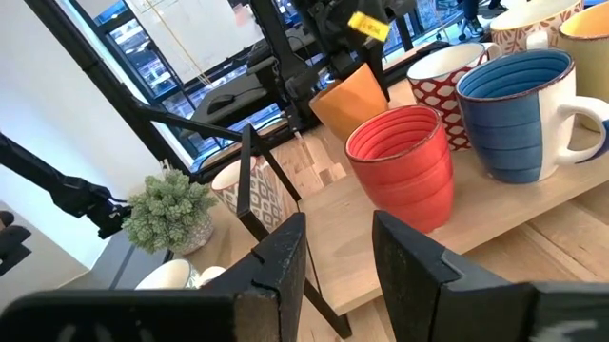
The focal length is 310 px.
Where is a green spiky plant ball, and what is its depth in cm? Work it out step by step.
Pixel: (174, 202)
Opposite edges: (137, 245), (189, 182)
Size in pixels = sqrt((189 - 137)^2 + (245 - 182)^2) = 82 px
Physical size: about 12.6 cm
Distance = focal length * physical size / size in pixels = 310 * 12.6 / 82 = 47.6 cm
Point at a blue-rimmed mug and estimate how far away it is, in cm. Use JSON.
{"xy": [520, 104], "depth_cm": 23.6}
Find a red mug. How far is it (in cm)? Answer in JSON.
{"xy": [390, 175], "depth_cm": 25.3}
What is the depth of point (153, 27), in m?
3.004
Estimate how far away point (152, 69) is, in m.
3.270
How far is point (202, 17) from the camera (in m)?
2.990
